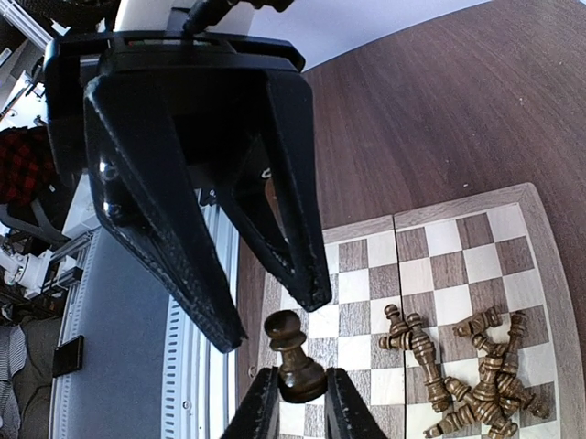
distance camera to the spot at <238, 329> ... 0.07 m
camera-nearest of the spot at <444, 423> and the spot at <120, 406> ... the spot at <444, 423>
the spot at <178, 159>/the spot at <337, 181> closer to camera ... the spot at <178, 159>
